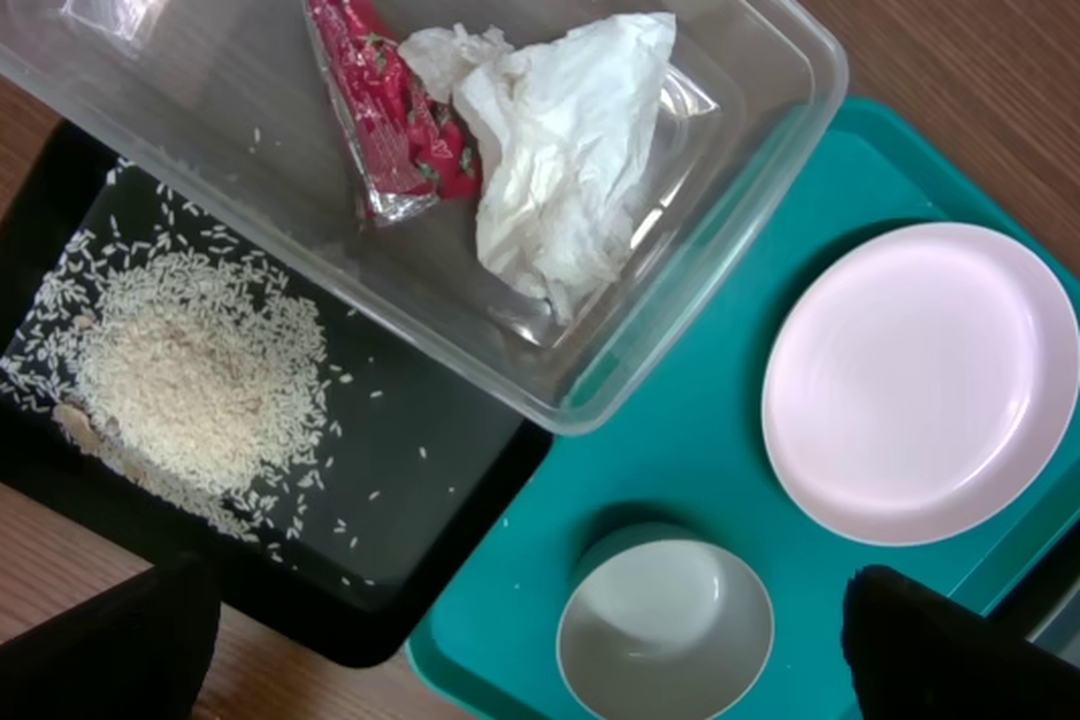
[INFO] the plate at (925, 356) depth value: 38cm
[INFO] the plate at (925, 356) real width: 19cm
